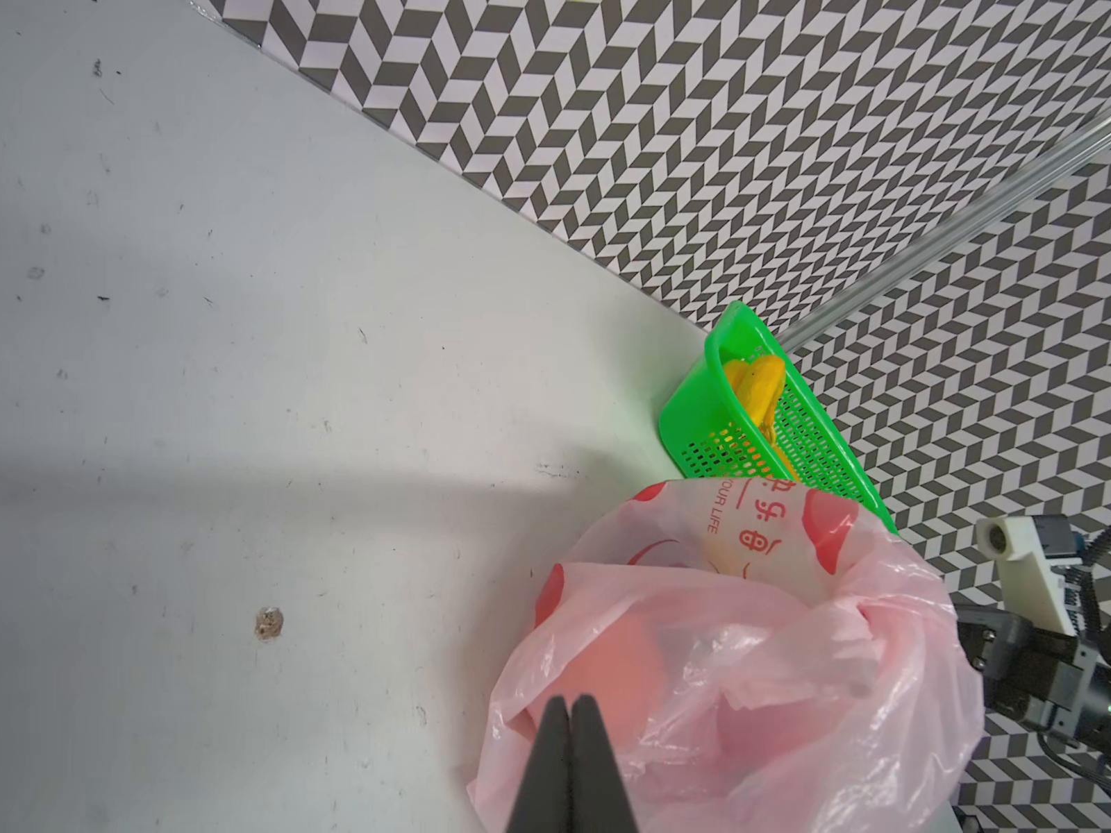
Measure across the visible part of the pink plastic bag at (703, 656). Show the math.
Real span ≈ 17.0 cm
Edge pixels: (511, 656), (964, 656)
Span in the image = 964 - 511 = 453 px
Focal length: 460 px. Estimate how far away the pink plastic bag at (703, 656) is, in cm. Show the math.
Distance from the camera = focal length * real span / span in the image = 460 * 17.0 / 453 = 17.3 cm
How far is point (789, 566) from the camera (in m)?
0.218
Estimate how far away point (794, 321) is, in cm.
85.1
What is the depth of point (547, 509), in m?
0.335
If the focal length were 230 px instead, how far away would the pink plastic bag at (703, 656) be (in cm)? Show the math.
Distance from the camera = focal length * real span / span in the image = 230 * 17.0 / 453 = 8.6 cm
